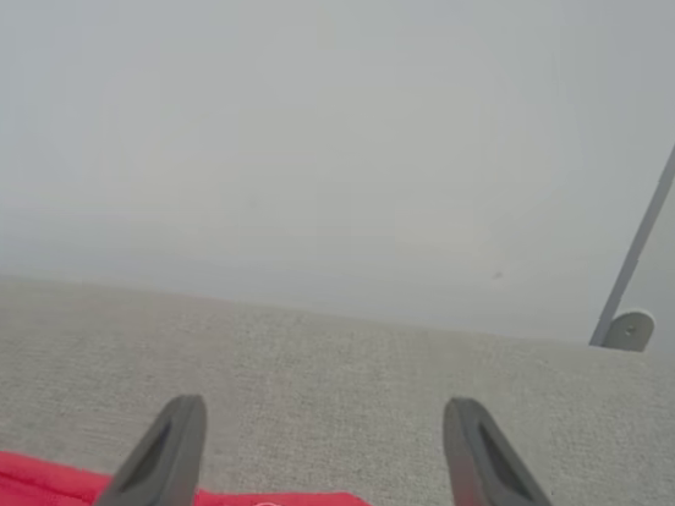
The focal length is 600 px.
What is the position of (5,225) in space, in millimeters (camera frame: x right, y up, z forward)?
(-315, 26, 560)

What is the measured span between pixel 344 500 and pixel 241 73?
0.356 metres

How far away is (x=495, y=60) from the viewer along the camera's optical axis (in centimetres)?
47.3

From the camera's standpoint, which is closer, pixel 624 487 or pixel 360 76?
pixel 624 487

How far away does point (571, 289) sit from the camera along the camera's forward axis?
566 mm

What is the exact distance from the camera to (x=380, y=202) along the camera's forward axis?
0.532m

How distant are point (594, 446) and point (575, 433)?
0.011 meters

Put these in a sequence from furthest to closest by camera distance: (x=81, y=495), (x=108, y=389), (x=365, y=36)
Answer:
(x=365, y=36)
(x=108, y=389)
(x=81, y=495)

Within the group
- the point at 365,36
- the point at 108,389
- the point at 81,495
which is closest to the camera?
the point at 81,495

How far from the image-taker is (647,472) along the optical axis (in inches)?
11.30

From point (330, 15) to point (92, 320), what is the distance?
0.281m

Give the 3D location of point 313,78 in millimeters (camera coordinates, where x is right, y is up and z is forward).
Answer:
(-20, 135, 485)

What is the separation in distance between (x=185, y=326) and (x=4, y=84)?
0.989 ft

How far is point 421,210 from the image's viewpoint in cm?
53.5

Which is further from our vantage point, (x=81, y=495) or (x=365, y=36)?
(x=365, y=36)

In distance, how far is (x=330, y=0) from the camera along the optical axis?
1.502 feet

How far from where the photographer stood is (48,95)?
1.646 ft

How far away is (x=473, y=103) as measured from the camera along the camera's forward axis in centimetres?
48.8

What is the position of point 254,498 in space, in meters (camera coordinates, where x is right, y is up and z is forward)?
(-0.034, -0.100, 0.236)

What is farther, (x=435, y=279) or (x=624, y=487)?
(x=435, y=279)

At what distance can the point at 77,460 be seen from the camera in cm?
25.3

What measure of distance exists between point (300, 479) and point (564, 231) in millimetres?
374

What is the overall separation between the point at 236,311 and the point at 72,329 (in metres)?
0.095
